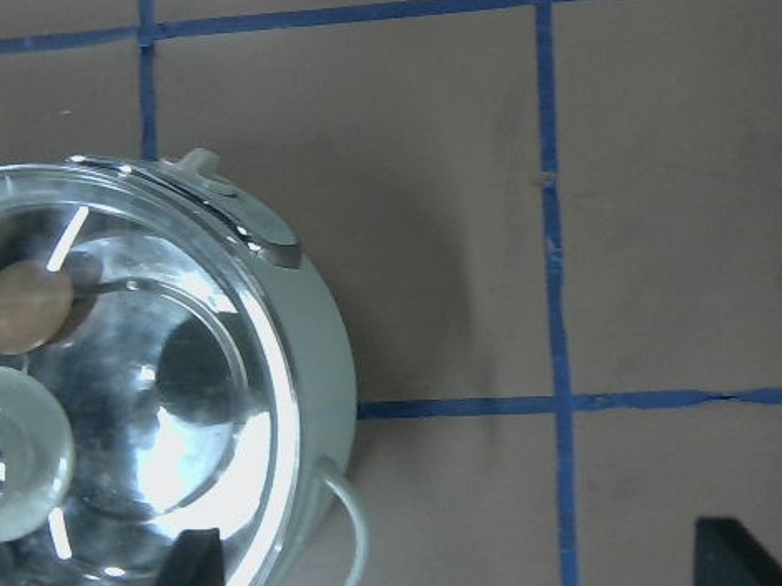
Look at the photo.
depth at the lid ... 42.4 cm
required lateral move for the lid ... Left
